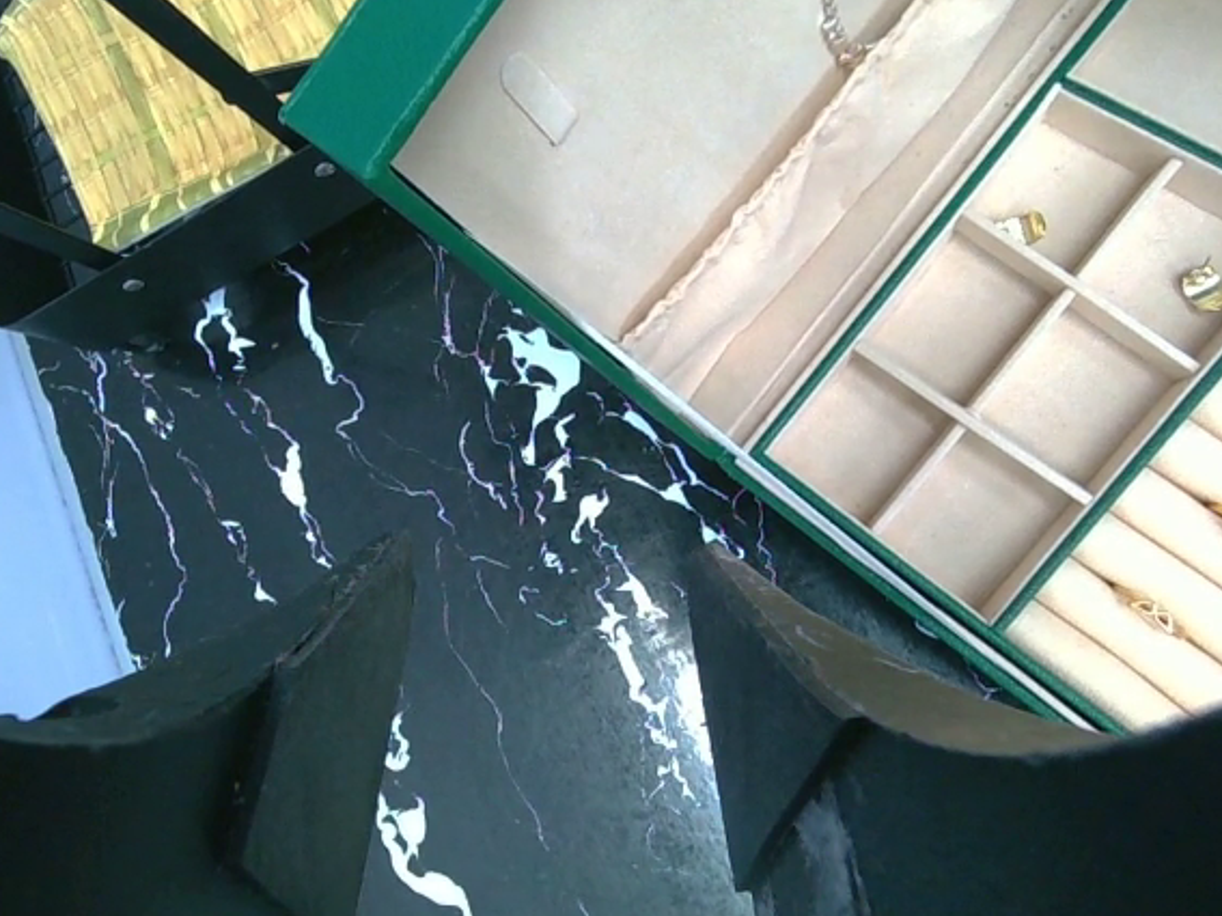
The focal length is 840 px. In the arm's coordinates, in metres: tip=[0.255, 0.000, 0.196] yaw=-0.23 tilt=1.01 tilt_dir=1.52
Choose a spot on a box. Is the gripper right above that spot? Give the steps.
Box: at (914, 283)
Spot straight below the gripper: (680, 559)
Gap right in the picture ~ 0.082 m
Gap up in the picture ~ 0.089 m
Picture right, in the arm's axes = (cos(yaw), sin(yaw)) = (cos(-0.23), sin(-0.23)) = (0.974, -0.228)
Picture up, in the arm's axes = (-sin(yaw), cos(yaw)) = (0.228, 0.974)
Move = gap right * picture right + gap up * picture up = 0.082 * (0.974, -0.228) + 0.089 * (0.228, 0.974) = (0.100, 0.068) m
New position = tip + move = (0.255, 0.000) + (0.100, 0.068) = (0.355, 0.068) m
Length of the move = sqrt(0.100**2 + 0.068**2) = 0.121 m
Lined up (within 0.02 m)? 0.121 >= 0.02, so no
